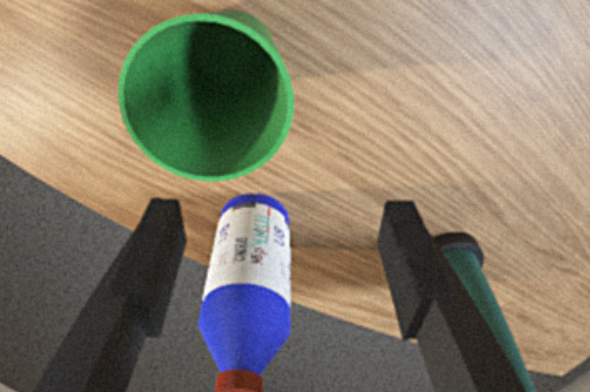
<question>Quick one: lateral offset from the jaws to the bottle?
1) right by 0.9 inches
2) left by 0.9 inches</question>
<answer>2</answer>
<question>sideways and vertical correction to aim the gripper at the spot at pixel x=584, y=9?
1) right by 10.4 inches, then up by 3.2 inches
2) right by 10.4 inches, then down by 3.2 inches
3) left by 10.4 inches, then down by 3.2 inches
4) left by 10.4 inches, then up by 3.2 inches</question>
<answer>1</answer>
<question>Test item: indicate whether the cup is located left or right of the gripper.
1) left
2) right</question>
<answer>1</answer>
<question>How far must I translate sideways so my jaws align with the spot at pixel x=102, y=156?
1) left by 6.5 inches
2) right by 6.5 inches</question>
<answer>1</answer>
